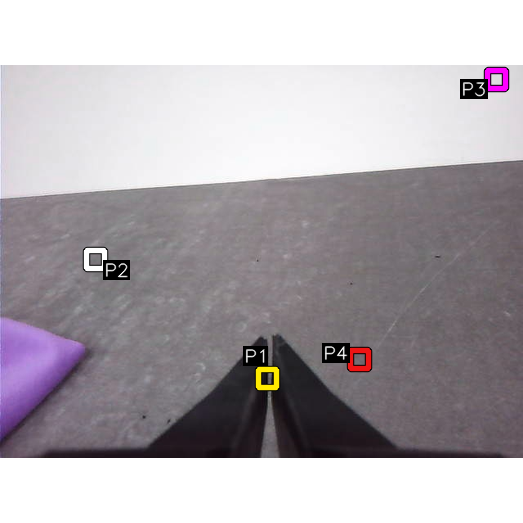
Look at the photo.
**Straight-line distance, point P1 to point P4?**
261 mm

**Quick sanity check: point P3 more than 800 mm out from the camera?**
No

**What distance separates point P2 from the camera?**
571 mm

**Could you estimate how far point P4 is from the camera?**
341 mm

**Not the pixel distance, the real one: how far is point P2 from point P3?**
692 mm

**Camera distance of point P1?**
101 mm

